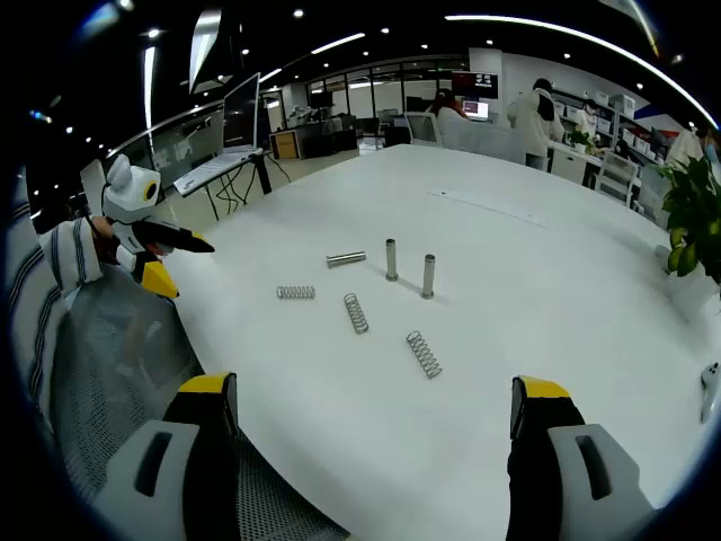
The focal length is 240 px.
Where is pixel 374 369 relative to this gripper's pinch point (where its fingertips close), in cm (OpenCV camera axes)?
(0.0, 2.5, 8.5)

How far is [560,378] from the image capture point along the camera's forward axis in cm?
16.6

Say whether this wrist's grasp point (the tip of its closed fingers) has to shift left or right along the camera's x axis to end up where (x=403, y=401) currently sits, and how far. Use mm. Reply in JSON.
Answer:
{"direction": "right", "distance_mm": 25}

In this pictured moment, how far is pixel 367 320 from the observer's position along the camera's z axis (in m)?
0.26

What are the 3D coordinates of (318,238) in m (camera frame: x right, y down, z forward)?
(-0.087, -0.063, 0.394)

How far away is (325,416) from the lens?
0.18 metres

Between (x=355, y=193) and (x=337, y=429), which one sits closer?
(x=337, y=429)

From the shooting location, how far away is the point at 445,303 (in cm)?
26.2

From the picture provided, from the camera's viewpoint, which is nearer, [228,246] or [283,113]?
[228,246]

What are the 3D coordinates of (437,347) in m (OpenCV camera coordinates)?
(0.066, 0.071, 0.220)

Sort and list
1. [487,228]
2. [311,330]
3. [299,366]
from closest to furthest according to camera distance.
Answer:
[299,366]
[311,330]
[487,228]

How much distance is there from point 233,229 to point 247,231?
5.6cm

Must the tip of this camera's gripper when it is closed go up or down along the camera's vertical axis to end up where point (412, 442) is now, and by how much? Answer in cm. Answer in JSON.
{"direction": "down", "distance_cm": 7.1}

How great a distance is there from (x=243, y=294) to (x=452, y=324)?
0.899 ft

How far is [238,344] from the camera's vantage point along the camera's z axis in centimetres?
24.1

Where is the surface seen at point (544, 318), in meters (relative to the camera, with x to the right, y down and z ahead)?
(0.205, 0.051, 0.223)

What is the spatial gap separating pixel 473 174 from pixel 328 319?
0.59 meters

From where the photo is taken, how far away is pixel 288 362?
222mm

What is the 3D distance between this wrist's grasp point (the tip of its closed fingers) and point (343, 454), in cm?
8.9

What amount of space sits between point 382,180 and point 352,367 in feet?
1.64

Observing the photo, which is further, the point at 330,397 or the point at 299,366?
the point at 299,366

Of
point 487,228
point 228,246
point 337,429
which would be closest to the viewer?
point 337,429

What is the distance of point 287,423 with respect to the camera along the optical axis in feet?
0.57

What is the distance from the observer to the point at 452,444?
0.15m

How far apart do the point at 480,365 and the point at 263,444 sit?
0.21m

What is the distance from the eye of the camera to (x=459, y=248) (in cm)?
33.6

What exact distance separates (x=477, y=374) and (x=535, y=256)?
9.09 inches
